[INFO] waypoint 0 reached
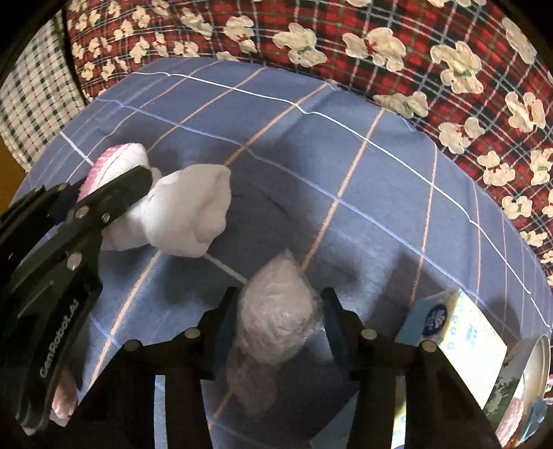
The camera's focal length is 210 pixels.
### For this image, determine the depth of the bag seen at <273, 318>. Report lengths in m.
0.099 meters.

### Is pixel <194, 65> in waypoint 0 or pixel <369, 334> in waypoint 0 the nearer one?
Pixel <369, 334> in waypoint 0.

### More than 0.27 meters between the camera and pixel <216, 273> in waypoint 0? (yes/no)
No.

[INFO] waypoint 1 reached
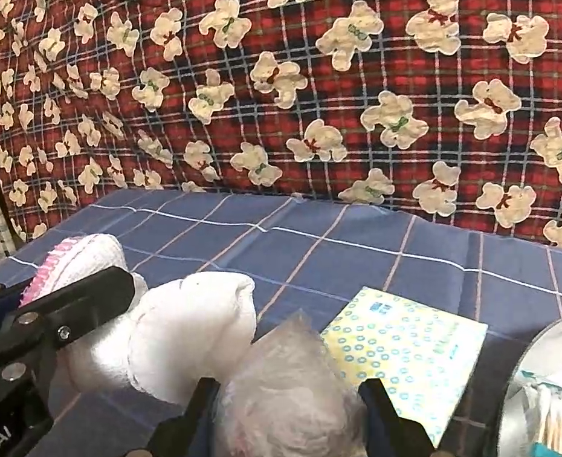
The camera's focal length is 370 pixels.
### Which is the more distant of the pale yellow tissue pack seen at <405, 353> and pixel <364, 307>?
Pixel <364, 307>.

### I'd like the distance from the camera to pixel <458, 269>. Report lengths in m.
0.347 meters.

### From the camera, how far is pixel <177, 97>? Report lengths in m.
0.502 meters.

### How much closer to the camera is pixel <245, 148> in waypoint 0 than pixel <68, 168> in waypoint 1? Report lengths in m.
0.562 meters.

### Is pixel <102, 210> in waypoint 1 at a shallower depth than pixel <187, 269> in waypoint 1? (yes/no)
No.

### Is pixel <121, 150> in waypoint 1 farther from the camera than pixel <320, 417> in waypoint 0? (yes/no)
Yes.

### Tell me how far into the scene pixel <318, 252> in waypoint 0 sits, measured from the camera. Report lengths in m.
0.143 meters.

